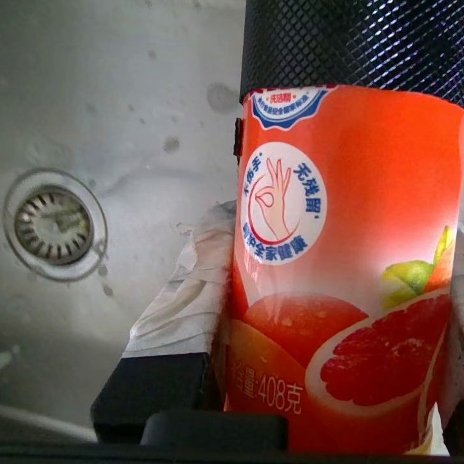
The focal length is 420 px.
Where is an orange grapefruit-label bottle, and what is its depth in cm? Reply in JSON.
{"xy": [353, 150], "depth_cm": 8.6}
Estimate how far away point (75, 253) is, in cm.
43.0
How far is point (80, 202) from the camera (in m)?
0.418
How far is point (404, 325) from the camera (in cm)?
9.2
